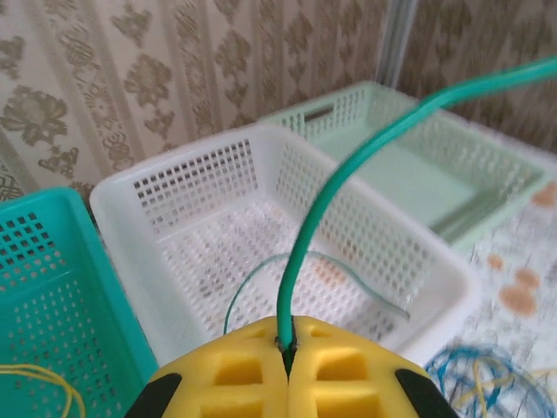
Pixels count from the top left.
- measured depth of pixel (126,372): 33 centimeters.
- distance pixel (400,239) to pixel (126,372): 31 centimeters.
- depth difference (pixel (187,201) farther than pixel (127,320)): 19 centimeters.
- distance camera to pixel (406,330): 36 centimeters.
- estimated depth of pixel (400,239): 35 centimeters.
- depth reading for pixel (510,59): 63 centimeters.
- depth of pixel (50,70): 38 centimeters.
